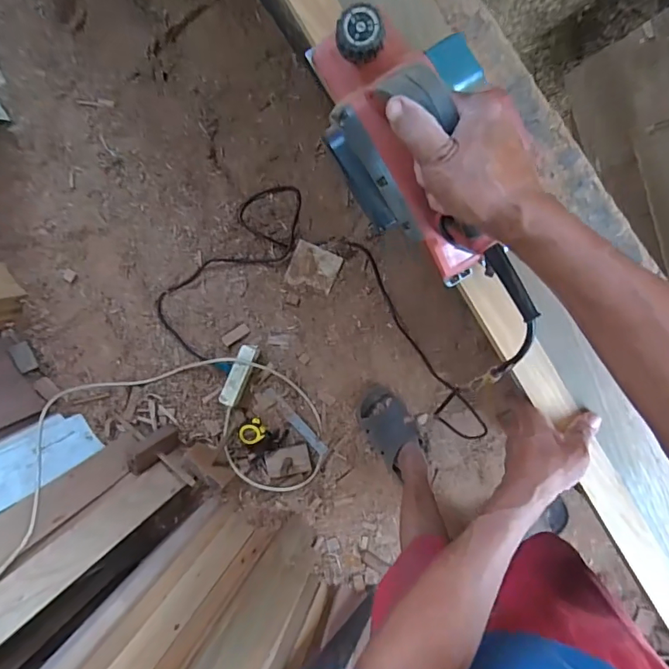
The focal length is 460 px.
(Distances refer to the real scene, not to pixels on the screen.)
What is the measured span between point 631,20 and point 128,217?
1.125 meters

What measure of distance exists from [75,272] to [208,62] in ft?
2.103

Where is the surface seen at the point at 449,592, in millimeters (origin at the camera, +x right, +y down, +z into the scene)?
(101, 226, 404)

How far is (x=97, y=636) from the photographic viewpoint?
2.877 ft

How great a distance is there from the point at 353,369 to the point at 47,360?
84.7cm

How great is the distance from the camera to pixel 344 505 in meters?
1.229

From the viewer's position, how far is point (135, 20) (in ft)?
3.818

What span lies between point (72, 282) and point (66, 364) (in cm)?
22.9

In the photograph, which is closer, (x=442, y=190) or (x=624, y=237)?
(x=442, y=190)

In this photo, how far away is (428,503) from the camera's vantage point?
983mm

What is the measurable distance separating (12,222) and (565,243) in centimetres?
139.8

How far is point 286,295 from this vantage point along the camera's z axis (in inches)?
46.50

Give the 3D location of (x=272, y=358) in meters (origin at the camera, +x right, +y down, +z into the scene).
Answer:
(-0.160, 0.061, 1.185)

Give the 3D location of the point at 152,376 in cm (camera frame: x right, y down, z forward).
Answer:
(-47.8, 11.0, 120.9)

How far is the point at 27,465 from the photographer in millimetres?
1090

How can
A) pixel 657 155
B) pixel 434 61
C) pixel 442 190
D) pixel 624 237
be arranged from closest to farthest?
pixel 442 190
pixel 434 61
pixel 624 237
pixel 657 155

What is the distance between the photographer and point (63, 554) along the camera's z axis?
96.4cm

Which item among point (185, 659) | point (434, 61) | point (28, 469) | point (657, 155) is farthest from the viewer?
point (28, 469)

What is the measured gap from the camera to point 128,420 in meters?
1.234

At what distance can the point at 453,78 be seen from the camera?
0.403 metres

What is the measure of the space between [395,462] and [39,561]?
79.9cm

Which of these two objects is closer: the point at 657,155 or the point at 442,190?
the point at 442,190

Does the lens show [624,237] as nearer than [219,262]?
Yes
